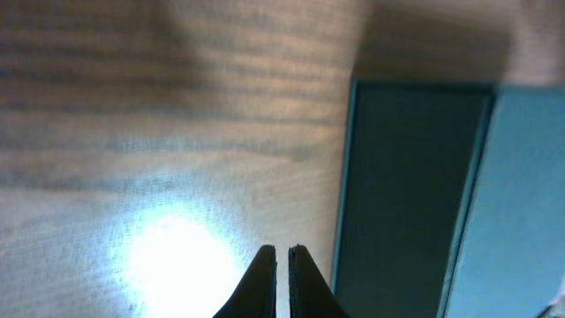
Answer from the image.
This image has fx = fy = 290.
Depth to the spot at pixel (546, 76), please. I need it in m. About 0.329 m from the camera.
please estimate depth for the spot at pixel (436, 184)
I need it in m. It's roughly 0.135 m from the lens.
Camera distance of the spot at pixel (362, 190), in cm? Roughly 17.9 cm from the viewpoint.
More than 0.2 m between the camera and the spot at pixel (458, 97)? no
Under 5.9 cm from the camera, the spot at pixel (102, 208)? no
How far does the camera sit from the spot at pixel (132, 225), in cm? Close to 13.3 cm.
